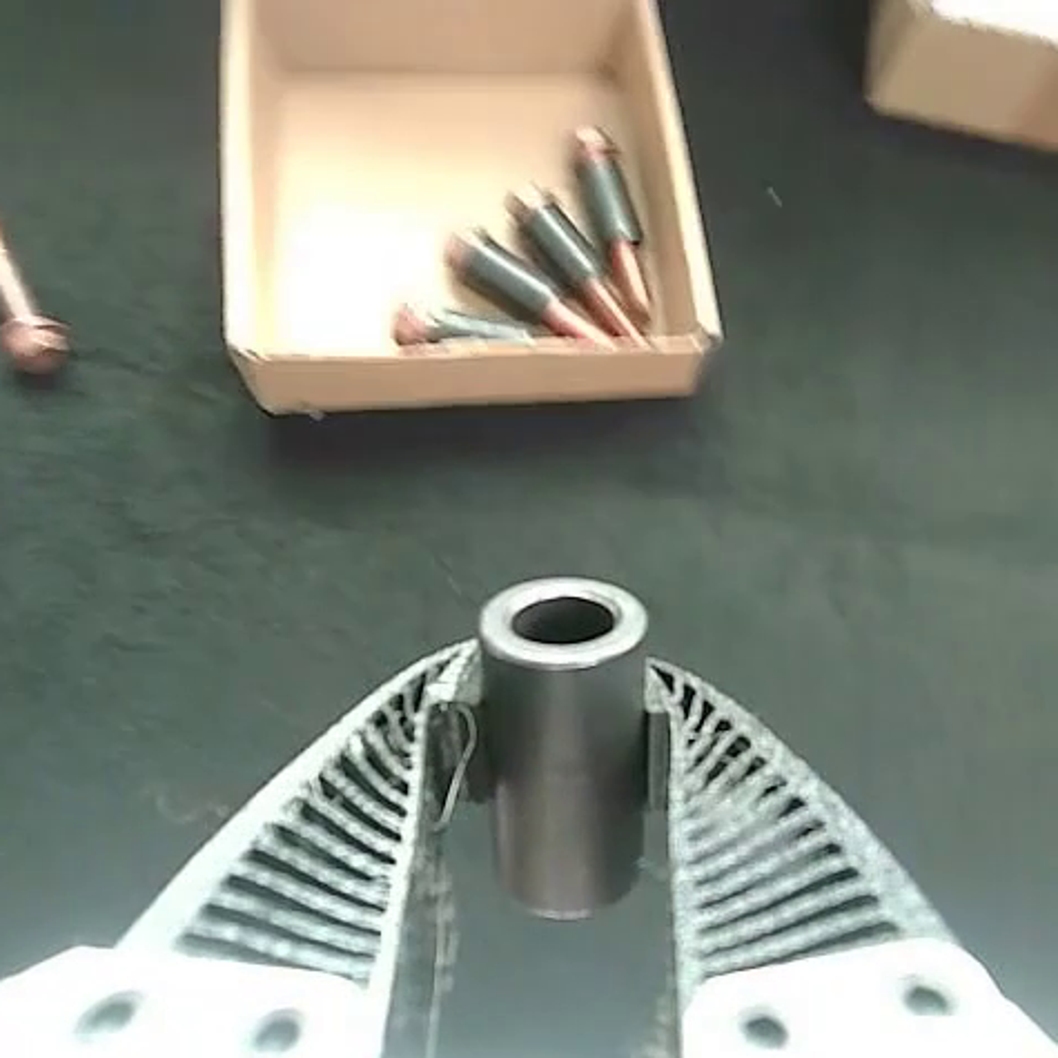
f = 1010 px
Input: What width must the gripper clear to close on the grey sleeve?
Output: 21 mm
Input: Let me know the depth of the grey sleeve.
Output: 121 mm
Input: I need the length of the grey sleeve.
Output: 43 mm
